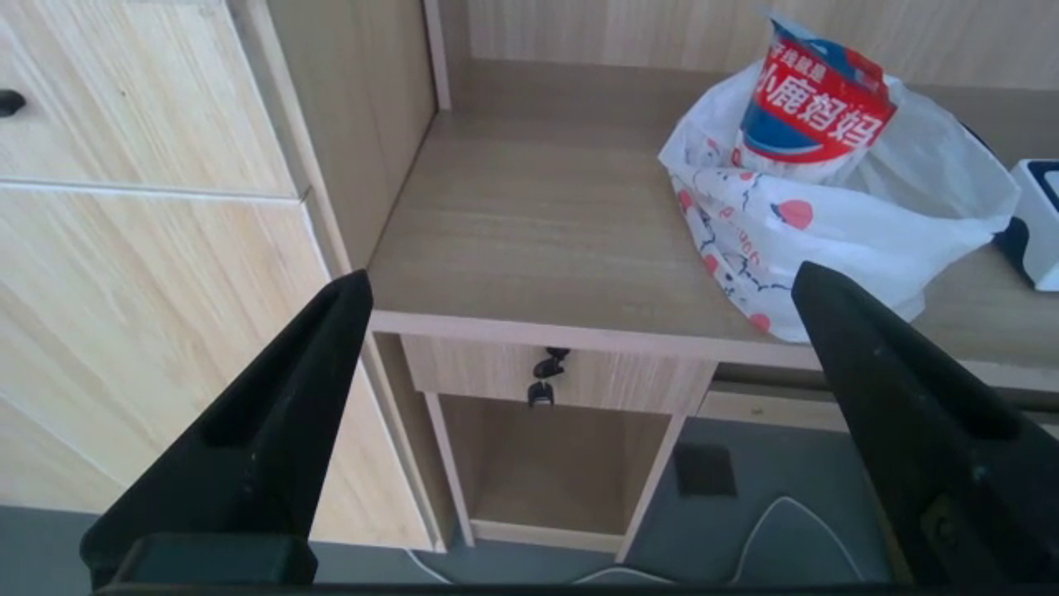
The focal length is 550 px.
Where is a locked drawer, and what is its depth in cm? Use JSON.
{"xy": [480, 370], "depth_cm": 51.7}
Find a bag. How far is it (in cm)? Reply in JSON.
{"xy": [755, 206], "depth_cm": 41.2}
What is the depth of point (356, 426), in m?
0.604
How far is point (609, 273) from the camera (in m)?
0.481
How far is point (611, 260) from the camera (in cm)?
49.0
